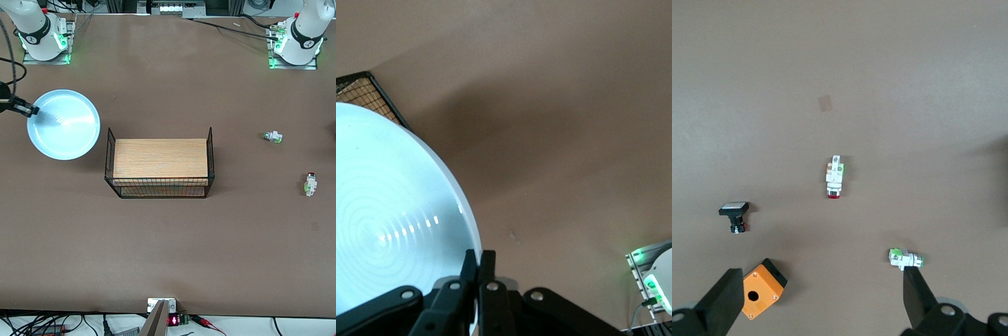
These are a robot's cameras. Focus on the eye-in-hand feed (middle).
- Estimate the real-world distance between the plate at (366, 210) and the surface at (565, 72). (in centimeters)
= 35.3
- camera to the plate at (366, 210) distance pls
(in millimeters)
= 181
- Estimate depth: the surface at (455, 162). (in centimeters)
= 50.7
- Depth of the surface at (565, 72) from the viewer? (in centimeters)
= 42.2
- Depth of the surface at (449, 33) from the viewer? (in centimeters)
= 40.5
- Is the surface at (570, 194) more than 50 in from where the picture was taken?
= No
